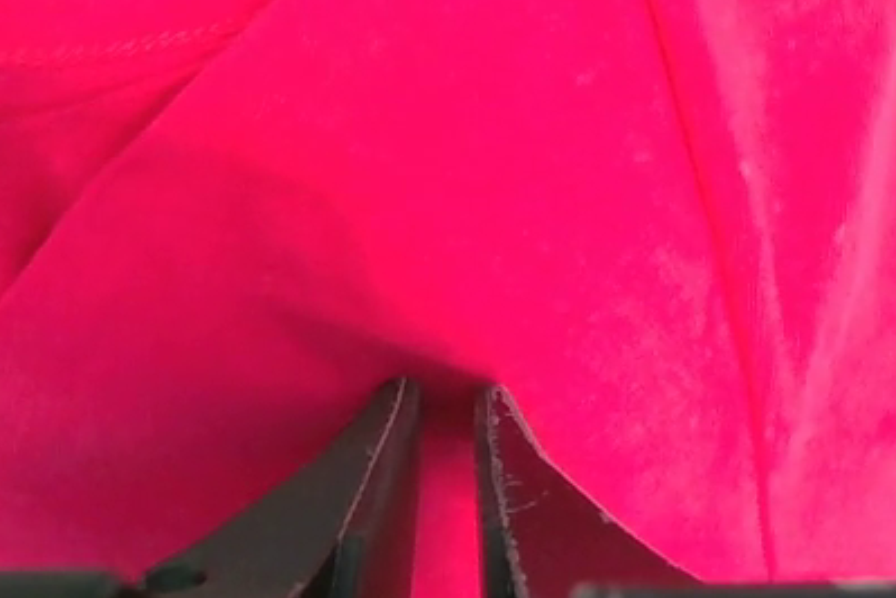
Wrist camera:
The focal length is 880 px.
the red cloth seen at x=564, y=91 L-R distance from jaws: right 2 centimeters
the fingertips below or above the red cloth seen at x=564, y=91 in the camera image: below
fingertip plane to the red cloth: 3 centimeters
